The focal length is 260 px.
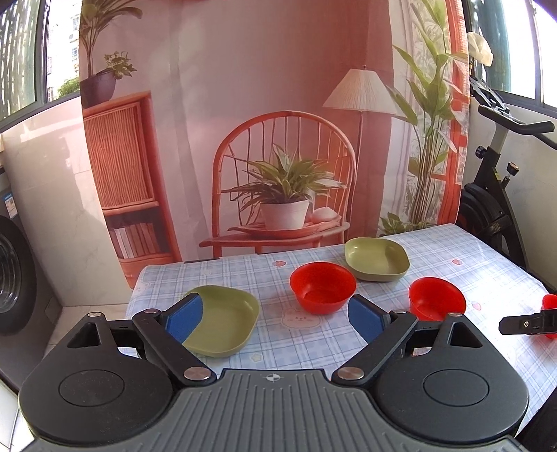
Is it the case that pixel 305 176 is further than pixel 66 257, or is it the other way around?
pixel 66 257

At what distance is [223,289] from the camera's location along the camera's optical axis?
467 mm

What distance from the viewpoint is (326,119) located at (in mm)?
640

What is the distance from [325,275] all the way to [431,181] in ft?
2.058

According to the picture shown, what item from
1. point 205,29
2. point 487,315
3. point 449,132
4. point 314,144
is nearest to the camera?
point 487,315

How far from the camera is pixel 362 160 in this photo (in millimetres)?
723

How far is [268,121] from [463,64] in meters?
0.777

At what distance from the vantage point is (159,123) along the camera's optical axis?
557 mm

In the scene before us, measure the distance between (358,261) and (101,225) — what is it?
101.6 cm

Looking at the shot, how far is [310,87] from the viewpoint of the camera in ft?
1.929

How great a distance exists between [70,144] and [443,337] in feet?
3.899

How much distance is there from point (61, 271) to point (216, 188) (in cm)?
105.1

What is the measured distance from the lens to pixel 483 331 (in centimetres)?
34.8

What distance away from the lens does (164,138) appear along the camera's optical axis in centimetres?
57.8

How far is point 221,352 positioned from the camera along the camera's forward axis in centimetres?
35.2

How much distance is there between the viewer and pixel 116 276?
1089mm

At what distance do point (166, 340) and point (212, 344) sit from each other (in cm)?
35.1

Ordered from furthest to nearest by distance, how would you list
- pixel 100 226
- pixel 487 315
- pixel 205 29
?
pixel 100 226 > pixel 205 29 > pixel 487 315

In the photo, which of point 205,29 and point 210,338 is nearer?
point 210,338

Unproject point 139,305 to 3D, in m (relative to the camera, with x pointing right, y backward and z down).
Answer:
(-0.274, -0.468, 0.144)

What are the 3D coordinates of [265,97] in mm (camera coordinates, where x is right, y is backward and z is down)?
(-20, -583, -343)

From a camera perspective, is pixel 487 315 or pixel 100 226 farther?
pixel 100 226

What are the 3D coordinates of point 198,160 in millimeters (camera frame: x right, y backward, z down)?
(-192, -631, -190)
